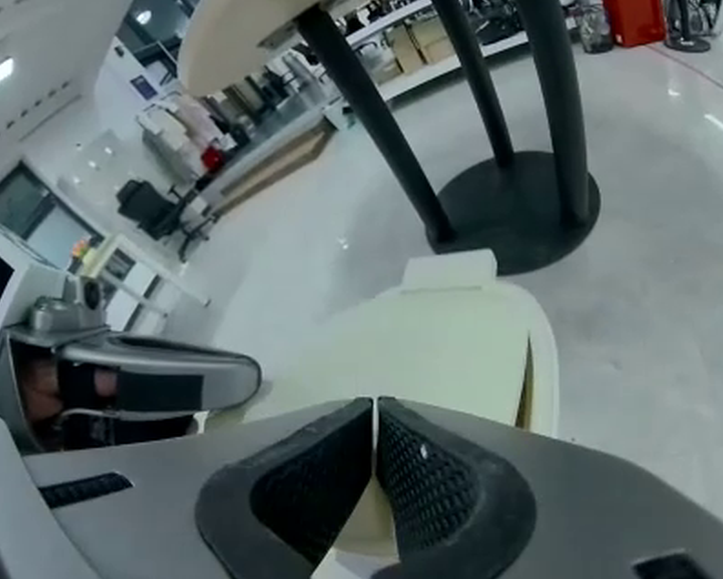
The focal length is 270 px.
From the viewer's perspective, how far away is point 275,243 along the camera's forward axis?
5.448 feet

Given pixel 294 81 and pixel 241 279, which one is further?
pixel 294 81

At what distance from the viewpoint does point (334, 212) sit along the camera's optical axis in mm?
1448

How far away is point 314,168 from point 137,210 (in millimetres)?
2286

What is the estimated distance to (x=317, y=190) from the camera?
5.814 feet

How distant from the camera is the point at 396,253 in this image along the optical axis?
0.98m

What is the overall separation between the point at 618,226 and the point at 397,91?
1792 millimetres

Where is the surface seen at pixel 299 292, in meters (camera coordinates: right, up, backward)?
(-0.276, -0.014, -1.208)

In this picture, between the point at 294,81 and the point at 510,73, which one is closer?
the point at 510,73

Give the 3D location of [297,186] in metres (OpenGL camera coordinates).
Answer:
(-0.512, 0.815, -2.060)

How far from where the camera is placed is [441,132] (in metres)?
1.30

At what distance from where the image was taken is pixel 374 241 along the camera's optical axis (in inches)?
43.16

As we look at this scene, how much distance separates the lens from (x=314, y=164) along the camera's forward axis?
2.17m

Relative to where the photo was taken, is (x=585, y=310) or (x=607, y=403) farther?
(x=585, y=310)

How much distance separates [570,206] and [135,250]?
6.695ft

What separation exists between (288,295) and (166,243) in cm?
277.0

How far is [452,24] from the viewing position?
0.54m
